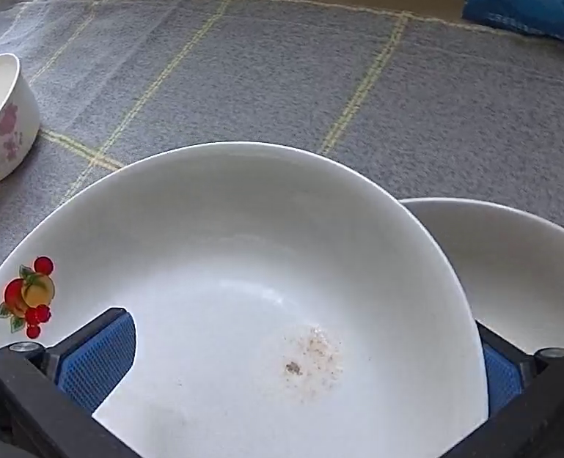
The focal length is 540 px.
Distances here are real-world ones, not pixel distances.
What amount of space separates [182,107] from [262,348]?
0.220 meters

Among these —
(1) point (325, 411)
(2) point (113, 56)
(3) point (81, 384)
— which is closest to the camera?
(3) point (81, 384)

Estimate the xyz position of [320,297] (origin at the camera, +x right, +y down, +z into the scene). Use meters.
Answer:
(0.011, 0.020, 0.157)

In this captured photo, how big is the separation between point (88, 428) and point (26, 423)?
10mm

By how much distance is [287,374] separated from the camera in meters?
0.151

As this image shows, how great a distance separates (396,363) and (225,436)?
53 mm

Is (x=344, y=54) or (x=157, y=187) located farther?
(x=344, y=54)

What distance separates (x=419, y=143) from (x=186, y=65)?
0.182m

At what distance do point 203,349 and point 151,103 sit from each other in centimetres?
23.5

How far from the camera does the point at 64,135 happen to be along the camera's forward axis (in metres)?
0.369

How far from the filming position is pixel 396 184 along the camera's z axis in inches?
9.94

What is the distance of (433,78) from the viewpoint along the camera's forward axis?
0.278 meters

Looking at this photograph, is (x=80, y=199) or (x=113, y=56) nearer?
(x=80, y=199)

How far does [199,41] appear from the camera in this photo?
37.1cm

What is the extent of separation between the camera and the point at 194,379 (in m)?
0.158

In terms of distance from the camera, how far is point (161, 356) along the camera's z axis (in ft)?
0.539

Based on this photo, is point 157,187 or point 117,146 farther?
point 117,146

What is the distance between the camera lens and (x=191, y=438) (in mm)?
148

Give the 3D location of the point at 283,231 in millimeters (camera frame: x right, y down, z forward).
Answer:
(0, 1, 163)

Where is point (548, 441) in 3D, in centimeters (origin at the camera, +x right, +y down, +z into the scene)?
(3.9, 3.2, 6.9)

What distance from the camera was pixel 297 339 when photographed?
15.6 cm

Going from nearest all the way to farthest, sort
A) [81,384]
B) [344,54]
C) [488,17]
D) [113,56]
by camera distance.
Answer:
1. [81,384]
2. [488,17]
3. [344,54]
4. [113,56]

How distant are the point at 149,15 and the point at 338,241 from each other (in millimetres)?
342
